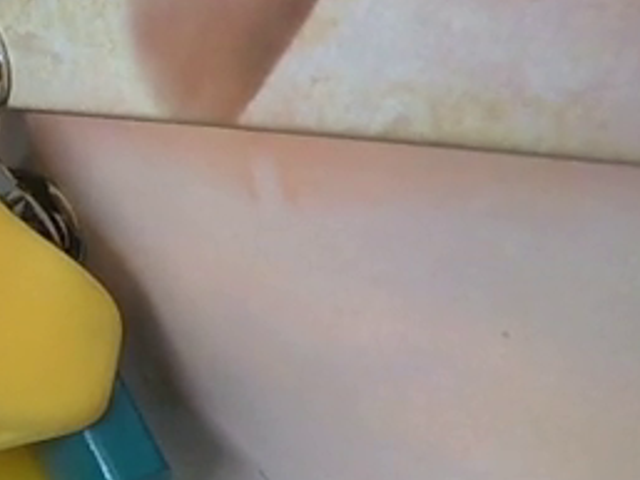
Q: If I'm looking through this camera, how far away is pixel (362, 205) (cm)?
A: approximately 8cm
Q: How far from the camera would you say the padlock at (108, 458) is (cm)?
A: approximately 10cm
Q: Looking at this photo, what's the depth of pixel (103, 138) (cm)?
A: approximately 10cm
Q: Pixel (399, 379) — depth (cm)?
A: approximately 9cm
